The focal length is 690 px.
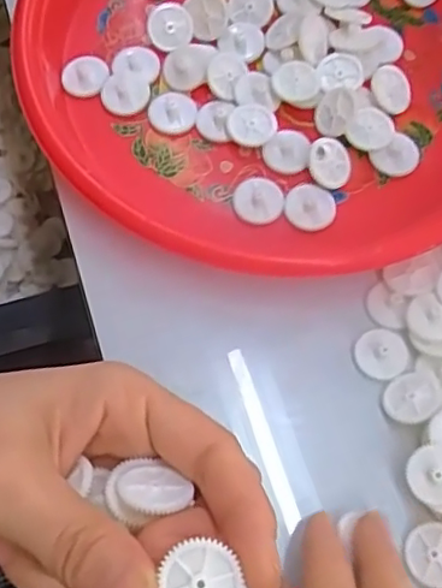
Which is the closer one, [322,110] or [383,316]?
[383,316]

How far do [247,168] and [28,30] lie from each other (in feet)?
0.376

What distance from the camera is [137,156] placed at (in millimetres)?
310

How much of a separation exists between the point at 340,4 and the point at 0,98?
11.84 inches

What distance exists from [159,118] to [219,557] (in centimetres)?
20.5

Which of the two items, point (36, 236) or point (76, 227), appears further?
point (36, 236)

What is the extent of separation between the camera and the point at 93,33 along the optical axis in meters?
0.338

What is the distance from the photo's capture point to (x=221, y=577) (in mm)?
174

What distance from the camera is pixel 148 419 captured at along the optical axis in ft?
0.679

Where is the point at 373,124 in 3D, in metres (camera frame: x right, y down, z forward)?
(0.068, -0.075, 0.308)

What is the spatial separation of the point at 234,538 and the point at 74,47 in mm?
248

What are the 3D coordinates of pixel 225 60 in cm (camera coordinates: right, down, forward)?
(0.2, -10.9, 32.1)

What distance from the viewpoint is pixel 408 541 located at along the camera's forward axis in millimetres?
252

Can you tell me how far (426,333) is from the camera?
10.92 inches

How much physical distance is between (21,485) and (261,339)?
12.8cm

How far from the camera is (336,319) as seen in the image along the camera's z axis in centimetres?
28.7

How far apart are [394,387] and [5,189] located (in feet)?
1.089

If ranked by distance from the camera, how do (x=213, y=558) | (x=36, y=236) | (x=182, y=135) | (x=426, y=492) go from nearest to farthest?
(x=213, y=558) < (x=426, y=492) < (x=182, y=135) < (x=36, y=236)

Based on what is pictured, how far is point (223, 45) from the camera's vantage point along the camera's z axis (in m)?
0.326

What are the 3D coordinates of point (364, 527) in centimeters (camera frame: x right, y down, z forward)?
(5.0, 8.2, 24.3)

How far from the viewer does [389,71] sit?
323 millimetres

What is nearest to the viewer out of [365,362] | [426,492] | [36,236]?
[426,492]
